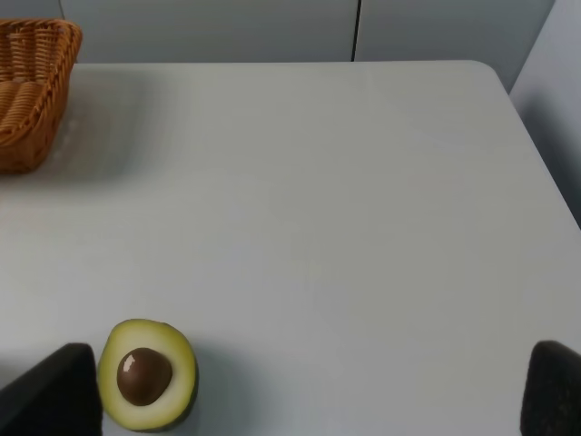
Prompt: From the camera, how far is the spot at pixel (164,112)?
(1) 1863 millimetres (2) 1045 millimetres (3) 329 millimetres (4) 586 millimetres
Response: (4)

Prompt: From the camera, how far is the spot at pixel (44,328)?
(1) 413 millimetres (2) 208 millimetres (3) 822 millimetres
Response: (1)

Prompt: From the camera, how far is the spot at pixel (71,35)?
(1) 3571 millimetres (2) 1939 millimetres (3) 572 millimetres (4) 1053 millimetres
Response: (3)

Prompt: From the camera, how far is the spot at pixel (149,70)?
(1) 636 millimetres (2) 327 millimetres
Response: (1)

